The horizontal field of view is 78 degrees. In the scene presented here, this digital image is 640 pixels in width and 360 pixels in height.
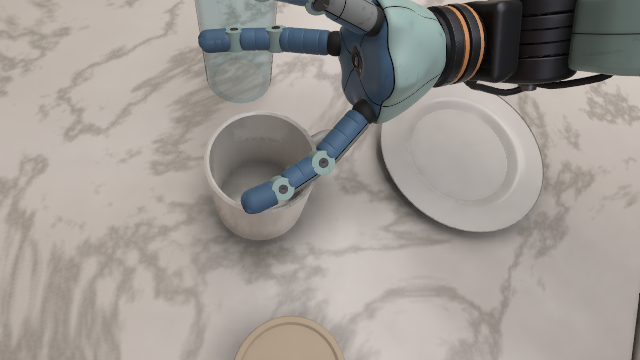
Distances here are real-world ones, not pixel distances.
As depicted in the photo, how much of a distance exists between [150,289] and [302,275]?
0.140m

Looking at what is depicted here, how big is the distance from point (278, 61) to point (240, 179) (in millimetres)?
166

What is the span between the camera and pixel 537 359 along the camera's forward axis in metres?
0.395

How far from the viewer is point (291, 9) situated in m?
0.524

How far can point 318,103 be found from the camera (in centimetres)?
47.3

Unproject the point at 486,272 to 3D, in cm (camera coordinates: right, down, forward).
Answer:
(17.7, 9.8, 42.3)

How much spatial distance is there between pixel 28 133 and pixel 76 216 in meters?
0.106

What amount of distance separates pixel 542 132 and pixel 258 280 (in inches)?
15.80

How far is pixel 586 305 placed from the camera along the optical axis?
0.427 metres

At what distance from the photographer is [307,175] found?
0.913 feet

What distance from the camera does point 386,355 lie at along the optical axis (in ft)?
1.226

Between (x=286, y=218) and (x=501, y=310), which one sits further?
(x=501, y=310)

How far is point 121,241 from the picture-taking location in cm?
37.5

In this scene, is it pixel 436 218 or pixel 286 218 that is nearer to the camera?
pixel 286 218

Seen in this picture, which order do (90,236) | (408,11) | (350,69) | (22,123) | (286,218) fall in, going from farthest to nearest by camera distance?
(22,123)
(90,236)
(286,218)
(350,69)
(408,11)

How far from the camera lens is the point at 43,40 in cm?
44.6

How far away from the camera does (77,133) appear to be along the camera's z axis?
0.410 metres

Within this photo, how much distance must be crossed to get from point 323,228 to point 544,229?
25.7 cm

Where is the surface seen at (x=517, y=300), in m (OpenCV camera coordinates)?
(0.207, 0.126, 0.416)

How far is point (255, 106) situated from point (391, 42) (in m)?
0.238

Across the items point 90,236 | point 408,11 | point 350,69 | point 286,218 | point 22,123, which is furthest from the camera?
point 22,123

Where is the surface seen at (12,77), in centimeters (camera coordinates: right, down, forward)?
(-32.7, -10.9, 42.3)
